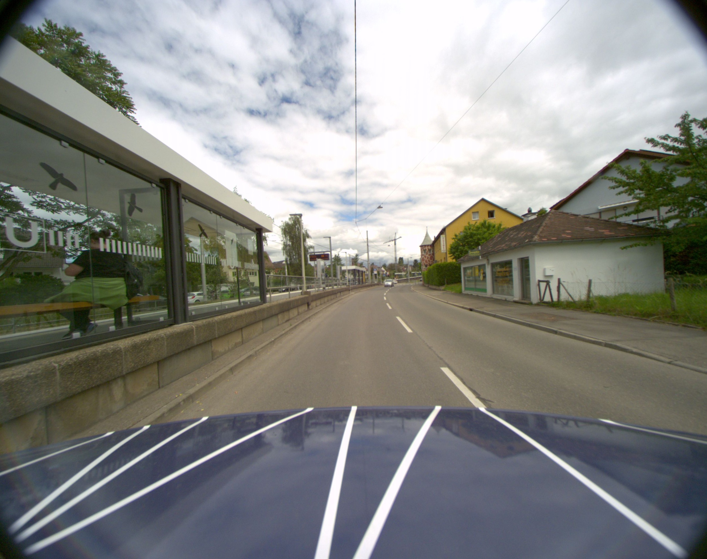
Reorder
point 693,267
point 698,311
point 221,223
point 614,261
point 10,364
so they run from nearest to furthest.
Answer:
point 10,364 → point 221,223 → point 698,311 → point 614,261 → point 693,267

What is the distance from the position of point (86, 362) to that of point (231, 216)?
3718 millimetres

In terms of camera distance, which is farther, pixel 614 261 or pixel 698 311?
pixel 614 261

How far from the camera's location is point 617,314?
7358mm

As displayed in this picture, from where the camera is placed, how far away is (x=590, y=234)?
1055 centimetres

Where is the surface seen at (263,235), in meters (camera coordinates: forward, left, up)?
(7.88, 2.91, 1.47)

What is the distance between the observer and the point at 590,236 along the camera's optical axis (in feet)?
34.2

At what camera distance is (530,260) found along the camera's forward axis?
1093 cm

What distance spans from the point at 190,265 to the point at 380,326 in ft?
20.0

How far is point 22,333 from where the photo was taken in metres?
2.56

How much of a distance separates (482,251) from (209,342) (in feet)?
57.2

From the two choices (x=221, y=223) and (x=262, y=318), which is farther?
(x=262, y=318)

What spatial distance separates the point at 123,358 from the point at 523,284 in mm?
13907

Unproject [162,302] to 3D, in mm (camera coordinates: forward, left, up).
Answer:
(3724, 2891, -296)

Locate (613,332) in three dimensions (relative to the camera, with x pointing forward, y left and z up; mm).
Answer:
(6024, -6284, -1213)

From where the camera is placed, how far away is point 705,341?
16.5 ft

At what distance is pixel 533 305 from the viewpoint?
1086 centimetres

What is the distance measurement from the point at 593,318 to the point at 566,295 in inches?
125

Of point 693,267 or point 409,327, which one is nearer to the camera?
point 409,327

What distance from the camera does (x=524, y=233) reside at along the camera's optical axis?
43.2ft

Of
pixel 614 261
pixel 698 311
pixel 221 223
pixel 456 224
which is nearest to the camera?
pixel 221 223

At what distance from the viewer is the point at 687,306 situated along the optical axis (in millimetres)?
5860

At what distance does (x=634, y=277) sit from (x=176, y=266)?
51.4 ft
